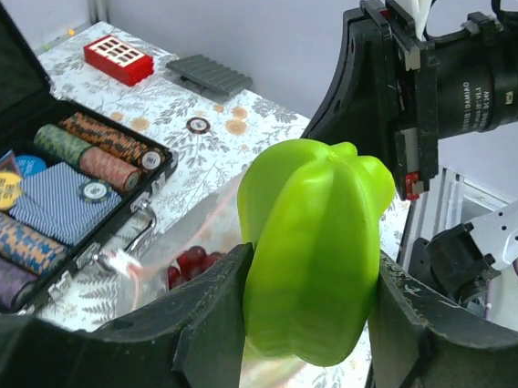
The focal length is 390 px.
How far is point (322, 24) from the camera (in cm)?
68.9
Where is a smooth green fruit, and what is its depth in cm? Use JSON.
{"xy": [315, 189], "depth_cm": 10.5}
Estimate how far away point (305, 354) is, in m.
0.13
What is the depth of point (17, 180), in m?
0.49
